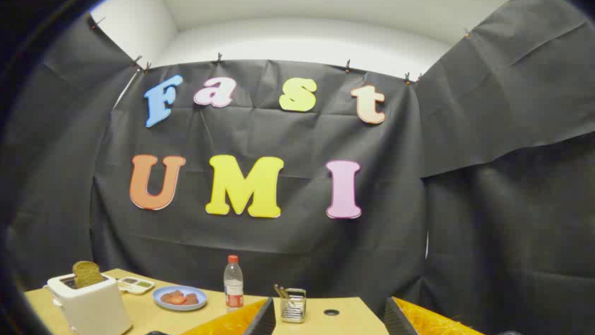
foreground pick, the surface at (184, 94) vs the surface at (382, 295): surface at (382, 295)
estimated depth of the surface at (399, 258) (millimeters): 932
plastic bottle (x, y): (233, 283)
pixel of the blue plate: (180, 299)
